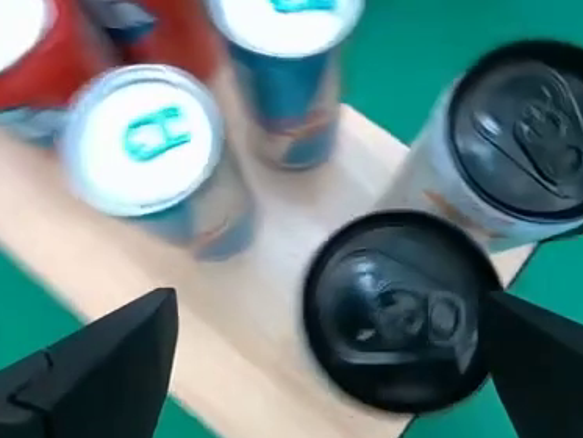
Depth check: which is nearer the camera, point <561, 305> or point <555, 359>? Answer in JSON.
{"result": "point <555, 359>"}
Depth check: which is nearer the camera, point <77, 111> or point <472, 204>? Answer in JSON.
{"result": "point <472, 204>"}
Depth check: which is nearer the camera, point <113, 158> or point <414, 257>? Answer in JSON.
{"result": "point <414, 257>"}
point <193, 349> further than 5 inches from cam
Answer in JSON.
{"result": true}
